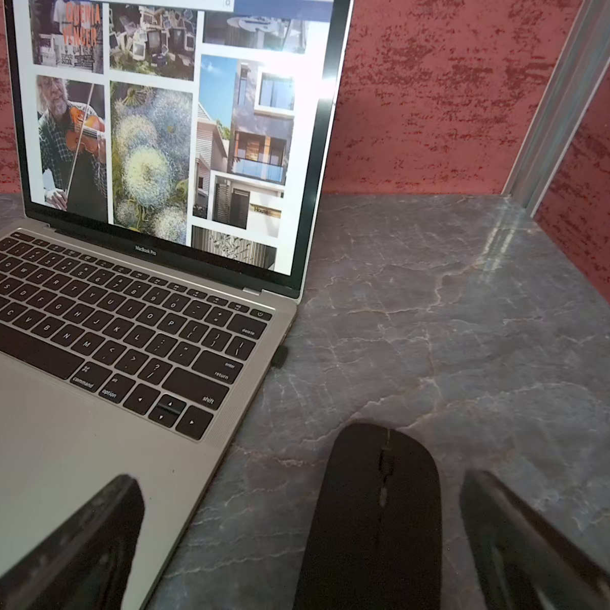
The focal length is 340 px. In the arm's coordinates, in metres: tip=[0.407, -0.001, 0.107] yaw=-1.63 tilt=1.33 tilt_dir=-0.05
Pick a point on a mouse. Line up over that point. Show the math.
Mouse: pixel (372, 553)
Spot straight below the gripper: (301, 574)
Offset right in the image ≈ 0.032 m
Offset up in the image ≈ 0.007 m
Image right, in the arm's axes = (cos(yaw), sin(yaw)) = (cos(-1.63), sin(-1.63)) = (-0.059, -0.998)
Image up, in the arm's axes = (-sin(yaw), cos(yaw)) = (0.998, -0.059)
Move = offset right · image right + offset up · image up = 0.032 · (-0.059, -0.998) + 0.007 · (0.998, -0.059) = (0.005, -0.032) m
Goal = tip + move = (0.407, -0.001) + (0.005, -0.032) = (0.412, -0.033) m
Distance to move = √(0.005² + (-0.032)²) = 0.032 m
Lined up before moving (within 0.02 m)? 0.032 ≥ 0.02, so no
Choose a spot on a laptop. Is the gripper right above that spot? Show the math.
Laptop: pixel (67, 361)
Spot straight below the gripper: (301, 574)
Offset right in the image ≈ -0.159 m
Offset up in the image ≈ 0.109 m
Image right, in the arm's axes = (cos(yaw), sin(yaw)) = (cos(-1.63), sin(-1.63)) = (-0.059, -0.998)
Image up, in the arm's axes = (-sin(yaw), cos(yaw)) = (0.998, -0.059)
Move = offset right · image right + offset up · image up = -0.159 · (-0.059, -0.998) + 0.109 · (0.998, -0.059) = (0.118, 0.152) m
Goal = tip + move = (0.407, -0.001) + (0.118, 0.152) = (0.525, 0.151) m
Distance to move = √(0.118² + 0.152²) = 0.192 m
Lined up (within 0.02 m)? 0.192 ≥ 0.02, so no
